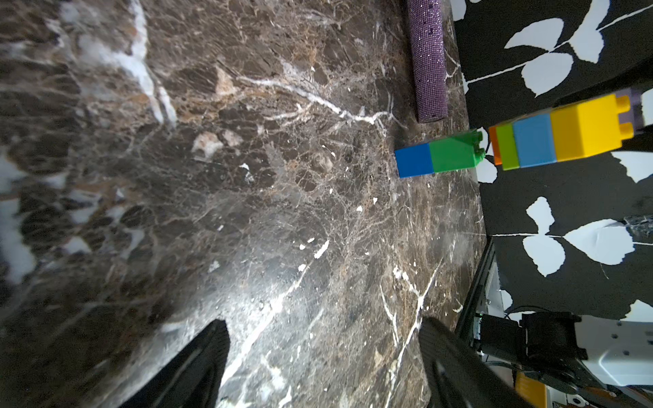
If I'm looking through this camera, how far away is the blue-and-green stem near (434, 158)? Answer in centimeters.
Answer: 24
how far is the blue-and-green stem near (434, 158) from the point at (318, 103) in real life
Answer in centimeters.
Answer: 14
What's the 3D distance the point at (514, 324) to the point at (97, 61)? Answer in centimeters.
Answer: 57
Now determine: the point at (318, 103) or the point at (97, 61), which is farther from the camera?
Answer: point at (318, 103)
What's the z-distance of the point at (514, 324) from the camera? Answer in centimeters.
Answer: 39
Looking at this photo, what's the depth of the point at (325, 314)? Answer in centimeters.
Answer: 17
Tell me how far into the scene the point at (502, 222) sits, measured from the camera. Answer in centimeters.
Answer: 63
